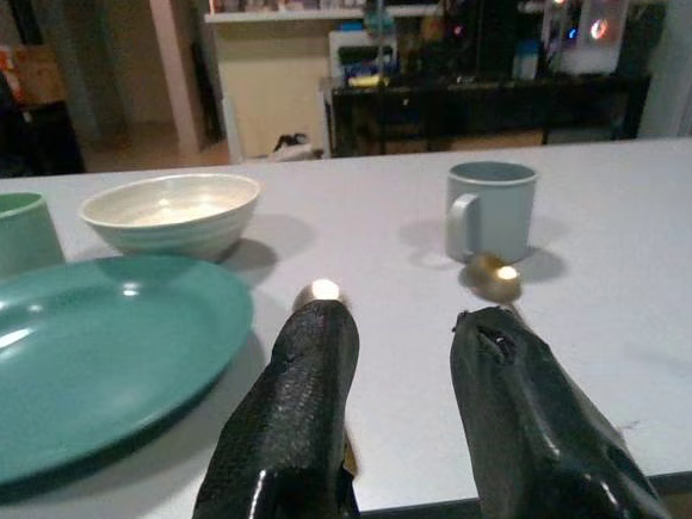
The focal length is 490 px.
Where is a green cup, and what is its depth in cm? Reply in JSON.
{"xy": [8, 235], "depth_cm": 36.5}
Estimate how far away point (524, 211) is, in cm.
41.5
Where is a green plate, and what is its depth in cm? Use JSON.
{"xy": [86, 357], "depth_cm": 31.4}
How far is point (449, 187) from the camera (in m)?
0.432
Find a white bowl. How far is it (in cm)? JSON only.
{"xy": [171, 211], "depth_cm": 49.6}
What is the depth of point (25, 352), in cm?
31.7
